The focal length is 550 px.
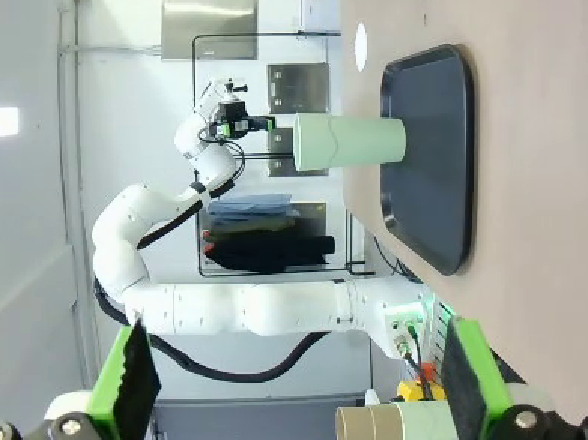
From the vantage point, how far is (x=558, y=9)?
0.365m

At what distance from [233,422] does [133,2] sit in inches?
152.00

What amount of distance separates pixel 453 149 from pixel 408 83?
0.185 metres

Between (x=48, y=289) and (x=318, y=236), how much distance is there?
212.5 cm

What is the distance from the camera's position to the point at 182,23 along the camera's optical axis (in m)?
4.212

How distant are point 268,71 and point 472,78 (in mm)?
3966

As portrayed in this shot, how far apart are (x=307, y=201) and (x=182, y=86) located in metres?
1.385

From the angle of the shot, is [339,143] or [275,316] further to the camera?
[275,316]

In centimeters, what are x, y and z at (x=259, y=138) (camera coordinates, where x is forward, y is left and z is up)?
(434.8, 27.8, 65.1)

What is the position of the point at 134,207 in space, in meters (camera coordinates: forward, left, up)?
(1.157, 0.347, 0.024)

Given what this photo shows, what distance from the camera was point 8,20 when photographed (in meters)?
2.829

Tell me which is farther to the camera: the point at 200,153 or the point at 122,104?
the point at 122,104

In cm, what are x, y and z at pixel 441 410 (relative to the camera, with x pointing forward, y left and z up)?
(81.6, -23.4, -30.7)

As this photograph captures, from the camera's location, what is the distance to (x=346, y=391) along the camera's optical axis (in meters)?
4.745

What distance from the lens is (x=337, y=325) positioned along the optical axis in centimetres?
111.2

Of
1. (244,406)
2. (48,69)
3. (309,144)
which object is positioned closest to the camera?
(309,144)

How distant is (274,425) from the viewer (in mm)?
4932

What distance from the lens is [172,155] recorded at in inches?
171.15

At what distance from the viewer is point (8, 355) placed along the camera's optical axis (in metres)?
2.864

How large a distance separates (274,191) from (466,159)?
3.812 metres

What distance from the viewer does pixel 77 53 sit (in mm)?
4078

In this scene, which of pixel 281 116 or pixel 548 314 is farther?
pixel 281 116

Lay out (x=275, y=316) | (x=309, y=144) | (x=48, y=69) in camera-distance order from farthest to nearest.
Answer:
(x=48, y=69) > (x=275, y=316) > (x=309, y=144)
